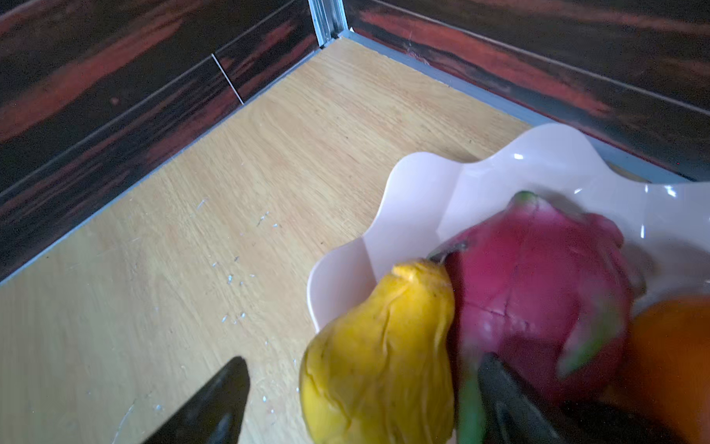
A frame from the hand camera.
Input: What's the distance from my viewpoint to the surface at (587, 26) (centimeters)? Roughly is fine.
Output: 21 cm
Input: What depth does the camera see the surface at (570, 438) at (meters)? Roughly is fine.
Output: 0.06 m
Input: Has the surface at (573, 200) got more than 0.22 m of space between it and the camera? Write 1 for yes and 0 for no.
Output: 0
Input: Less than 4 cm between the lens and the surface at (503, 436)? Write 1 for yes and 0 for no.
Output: 0
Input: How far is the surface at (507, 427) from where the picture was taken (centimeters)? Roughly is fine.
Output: 8 cm
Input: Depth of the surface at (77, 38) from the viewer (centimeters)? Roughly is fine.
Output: 28 cm
